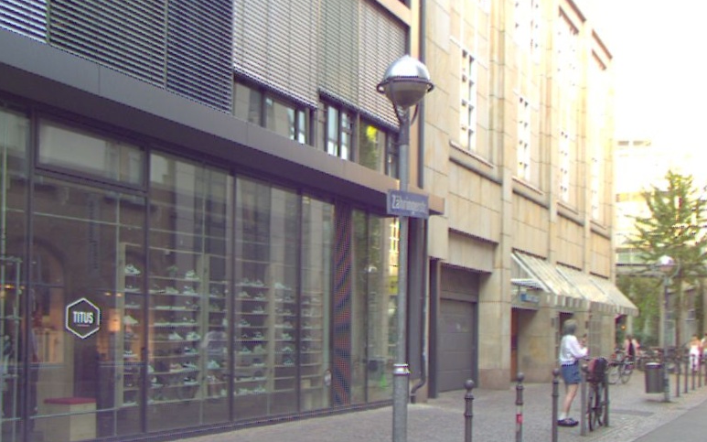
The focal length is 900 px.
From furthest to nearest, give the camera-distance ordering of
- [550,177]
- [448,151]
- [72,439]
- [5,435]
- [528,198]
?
1. [550,177]
2. [528,198]
3. [448,151]
4. [72,439]
5. [5,435]

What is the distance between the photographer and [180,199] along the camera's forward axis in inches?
1134

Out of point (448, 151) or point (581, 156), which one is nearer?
point (448, 151)

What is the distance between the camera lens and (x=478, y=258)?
24879 millimetres

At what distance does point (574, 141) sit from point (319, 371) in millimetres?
22153

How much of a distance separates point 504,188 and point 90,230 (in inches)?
466

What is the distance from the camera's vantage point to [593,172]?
3902 cm

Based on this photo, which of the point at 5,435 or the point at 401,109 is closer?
the point at 401,109

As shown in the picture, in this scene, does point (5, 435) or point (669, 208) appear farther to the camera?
point (669, 208)

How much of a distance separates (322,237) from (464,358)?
1039 cm

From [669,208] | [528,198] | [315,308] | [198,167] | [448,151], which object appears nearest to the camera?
[198,167]

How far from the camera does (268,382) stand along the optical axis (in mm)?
16429

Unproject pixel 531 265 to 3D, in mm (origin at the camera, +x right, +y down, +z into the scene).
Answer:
(5043, 1297, 26794)

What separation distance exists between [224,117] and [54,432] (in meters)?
4.43

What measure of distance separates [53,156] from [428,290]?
1270 cm

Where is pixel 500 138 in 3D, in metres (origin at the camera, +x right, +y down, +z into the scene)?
(3.96, -2.13, 26.01)

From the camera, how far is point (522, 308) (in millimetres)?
30374

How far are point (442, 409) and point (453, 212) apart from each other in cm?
737

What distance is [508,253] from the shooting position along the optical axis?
27.3 metres

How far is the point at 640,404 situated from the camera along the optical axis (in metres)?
19.7

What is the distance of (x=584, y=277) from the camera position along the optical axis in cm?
3347

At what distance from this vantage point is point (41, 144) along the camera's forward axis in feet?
33.7

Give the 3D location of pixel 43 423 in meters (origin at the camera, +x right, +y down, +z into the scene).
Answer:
(-3.72, 2.32, 10.29)
